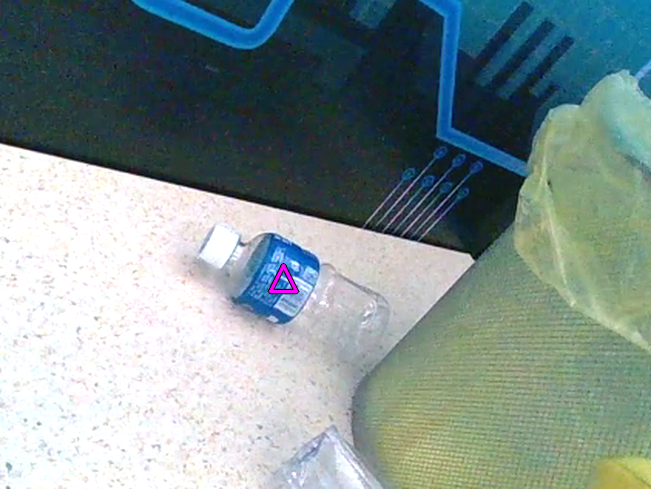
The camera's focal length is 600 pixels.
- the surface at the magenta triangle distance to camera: 46 cm
